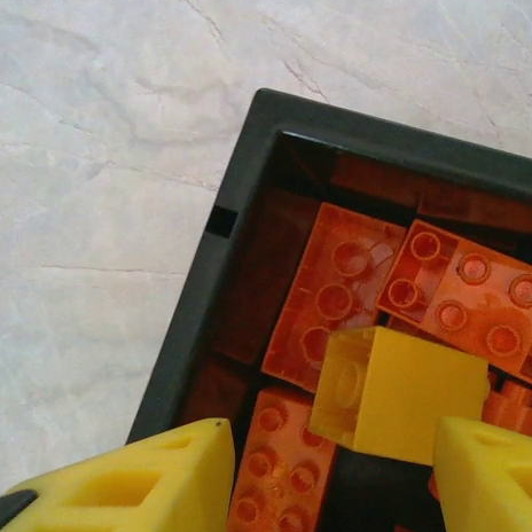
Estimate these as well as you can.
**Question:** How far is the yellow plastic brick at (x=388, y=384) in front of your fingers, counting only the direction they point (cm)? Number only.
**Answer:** 2.6

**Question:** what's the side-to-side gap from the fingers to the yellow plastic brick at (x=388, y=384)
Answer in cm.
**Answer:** 1.5 right

